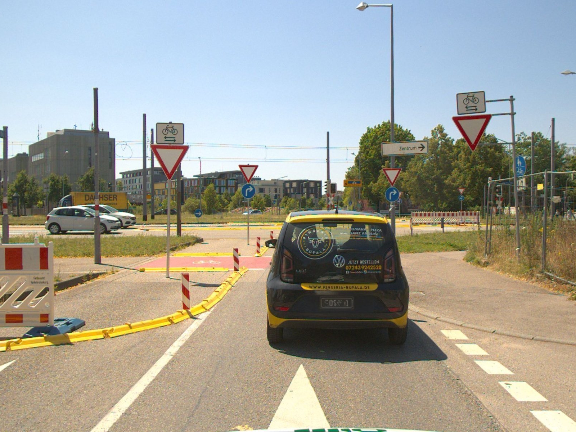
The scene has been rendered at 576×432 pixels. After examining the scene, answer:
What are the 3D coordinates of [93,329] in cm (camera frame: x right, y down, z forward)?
(-235, 130, 710)

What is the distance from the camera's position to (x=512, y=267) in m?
11.8

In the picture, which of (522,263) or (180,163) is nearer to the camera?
(522,263)

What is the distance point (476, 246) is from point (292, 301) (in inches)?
412

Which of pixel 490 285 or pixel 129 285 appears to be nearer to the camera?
pixel 490 285

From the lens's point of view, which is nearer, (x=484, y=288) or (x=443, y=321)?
(x=443, y=321)

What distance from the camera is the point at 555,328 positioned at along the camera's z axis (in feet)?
23.8

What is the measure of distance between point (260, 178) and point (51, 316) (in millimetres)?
17571

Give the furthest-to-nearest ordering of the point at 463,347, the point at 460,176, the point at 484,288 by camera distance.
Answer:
the point at 460,176 > the point at 484,288 > the point at 463,347

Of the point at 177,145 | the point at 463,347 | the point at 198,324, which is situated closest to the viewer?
the point at 463,347

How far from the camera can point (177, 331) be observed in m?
7.35

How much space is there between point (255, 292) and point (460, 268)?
5370 millimetres

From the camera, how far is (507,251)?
13279mm

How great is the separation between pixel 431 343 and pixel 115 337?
374 centimetres

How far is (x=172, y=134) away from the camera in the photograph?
13.1 meters

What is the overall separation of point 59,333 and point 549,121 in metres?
50.4

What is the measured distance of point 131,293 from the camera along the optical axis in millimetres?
10545

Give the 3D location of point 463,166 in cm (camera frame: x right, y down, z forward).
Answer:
(2414, -642, 7910)

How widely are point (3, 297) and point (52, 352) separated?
3.52 meters

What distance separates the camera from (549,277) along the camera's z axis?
10.4m

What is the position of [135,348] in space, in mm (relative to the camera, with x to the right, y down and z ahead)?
(-1692, 1398, 6518)

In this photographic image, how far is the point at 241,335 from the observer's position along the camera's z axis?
7087 mm

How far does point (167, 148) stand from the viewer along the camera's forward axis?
1313 centimetres
